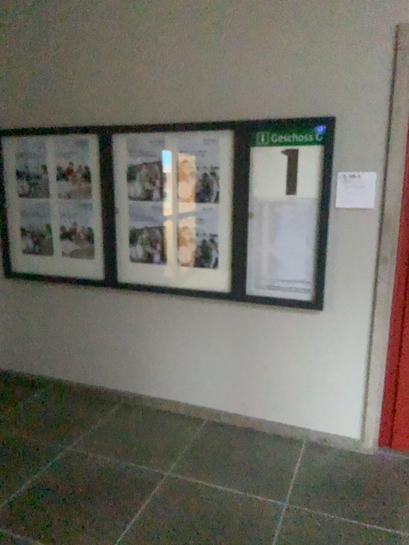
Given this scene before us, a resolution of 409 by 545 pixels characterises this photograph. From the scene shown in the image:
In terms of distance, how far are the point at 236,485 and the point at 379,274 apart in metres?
1.43

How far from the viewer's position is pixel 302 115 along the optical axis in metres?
2.68

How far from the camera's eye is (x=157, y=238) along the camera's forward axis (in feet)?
10.3

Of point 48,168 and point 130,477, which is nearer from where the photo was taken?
point 130,477

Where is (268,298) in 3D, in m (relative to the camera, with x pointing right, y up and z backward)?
(0.41, -0.20, -2.92)

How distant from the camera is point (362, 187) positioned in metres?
2.63

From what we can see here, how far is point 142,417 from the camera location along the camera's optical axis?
10.5ft

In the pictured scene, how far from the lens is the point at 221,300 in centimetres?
306

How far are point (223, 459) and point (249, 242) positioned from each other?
1.32 metres

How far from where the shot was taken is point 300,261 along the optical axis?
2.83 metres

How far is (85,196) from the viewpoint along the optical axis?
10.8ft

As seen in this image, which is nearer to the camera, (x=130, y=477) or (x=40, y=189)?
(x=130, y=477)

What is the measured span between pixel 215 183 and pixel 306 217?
62cm

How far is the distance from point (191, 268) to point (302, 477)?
143 centimetres

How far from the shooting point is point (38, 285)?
11.9ft

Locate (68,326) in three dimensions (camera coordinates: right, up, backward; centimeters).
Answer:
(-106, -46, -358)

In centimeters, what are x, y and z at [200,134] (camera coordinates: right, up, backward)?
(-2, 84, -290)

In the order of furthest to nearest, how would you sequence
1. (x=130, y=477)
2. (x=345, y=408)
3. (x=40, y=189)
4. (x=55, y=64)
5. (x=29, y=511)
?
(x=40, y=189) > (x=55, y=64) > (x=345, y=408) > (x=130, y=477) > (x=29, y=511)

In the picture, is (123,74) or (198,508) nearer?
(198,508)

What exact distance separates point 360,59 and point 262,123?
62 cm

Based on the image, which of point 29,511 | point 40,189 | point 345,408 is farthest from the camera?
point 40,189

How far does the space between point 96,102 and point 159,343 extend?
1735 mm

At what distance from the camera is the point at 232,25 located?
2.72 metres
